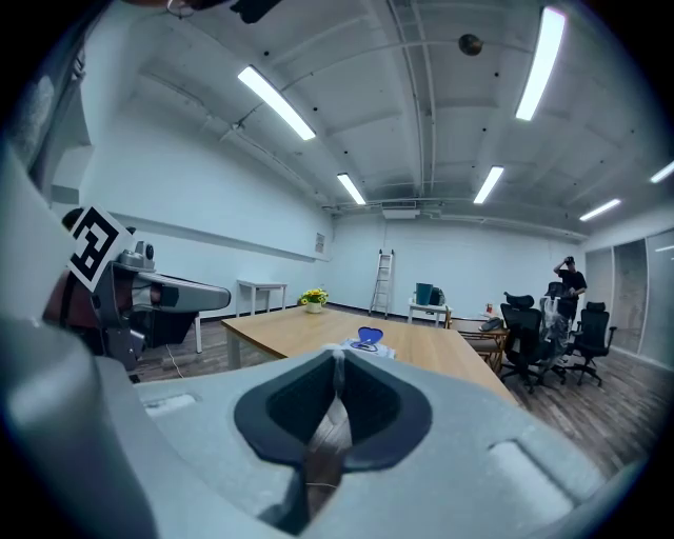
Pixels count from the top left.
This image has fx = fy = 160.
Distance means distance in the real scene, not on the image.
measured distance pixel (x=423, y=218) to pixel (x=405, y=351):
4.31 m
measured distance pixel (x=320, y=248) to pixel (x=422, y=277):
2.91 m
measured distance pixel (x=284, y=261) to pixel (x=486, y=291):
4.92 m
